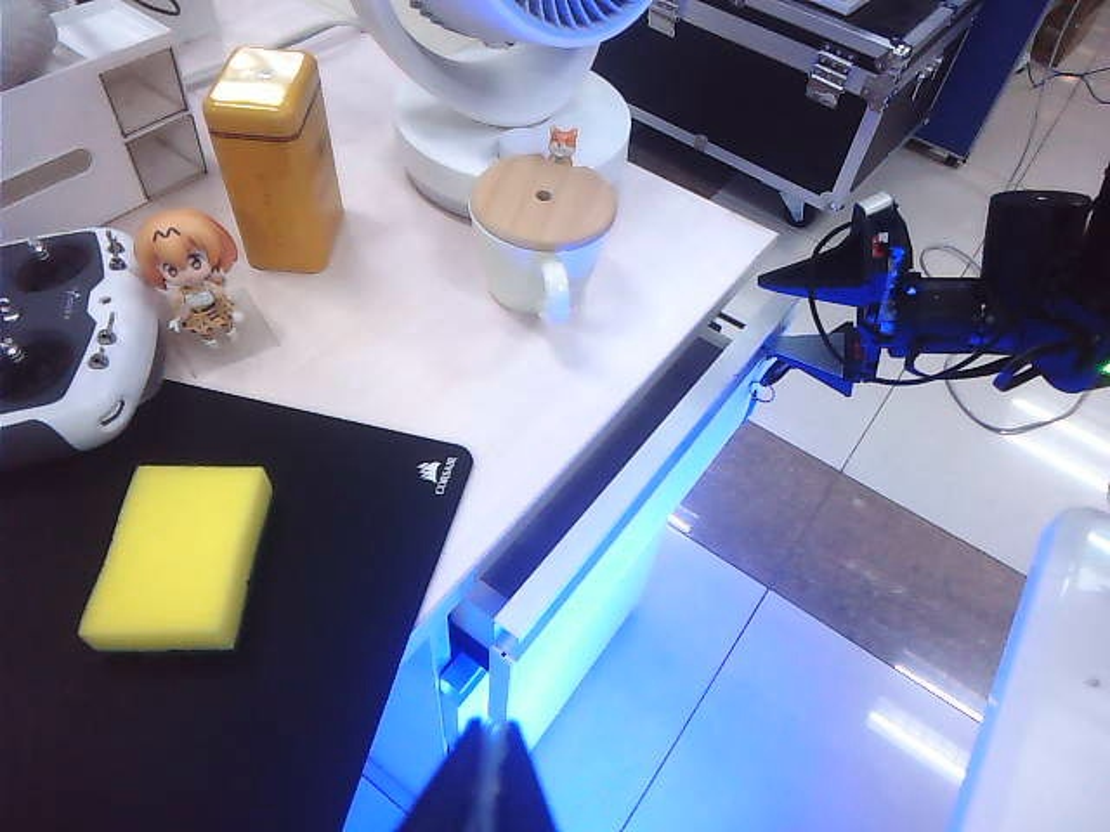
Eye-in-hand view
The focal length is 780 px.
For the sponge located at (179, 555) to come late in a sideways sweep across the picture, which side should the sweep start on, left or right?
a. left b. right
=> b
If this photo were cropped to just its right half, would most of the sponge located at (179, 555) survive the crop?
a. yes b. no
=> b
